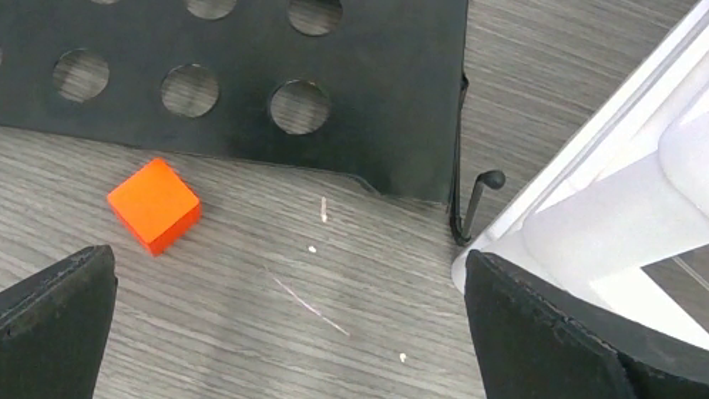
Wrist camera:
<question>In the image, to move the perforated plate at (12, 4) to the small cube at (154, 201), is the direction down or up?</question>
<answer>Down</answer>
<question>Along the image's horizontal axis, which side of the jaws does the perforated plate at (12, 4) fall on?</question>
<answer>Left</answer>
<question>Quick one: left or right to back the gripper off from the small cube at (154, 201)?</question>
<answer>Right</answer>
